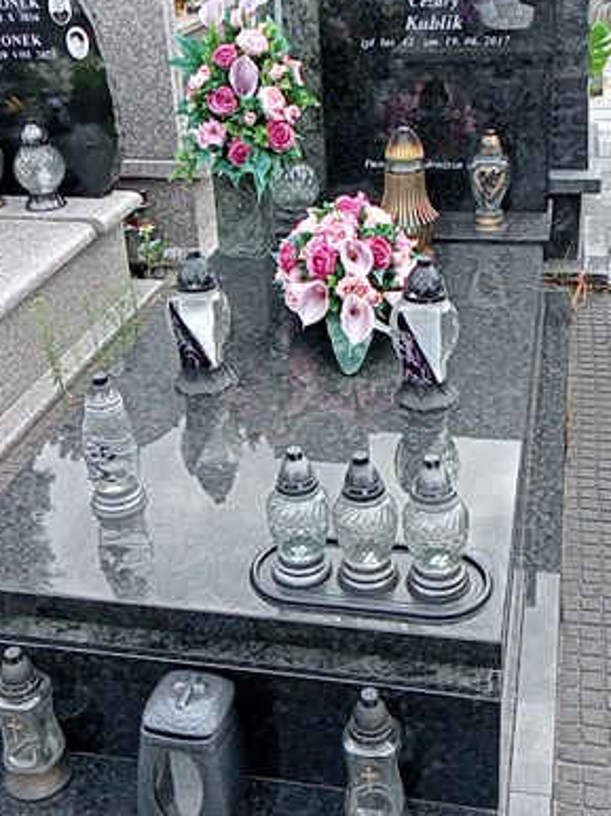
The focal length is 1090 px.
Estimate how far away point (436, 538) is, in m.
1.48
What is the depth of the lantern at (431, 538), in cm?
152.4
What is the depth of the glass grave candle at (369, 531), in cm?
177.0
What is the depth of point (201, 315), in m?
2.13
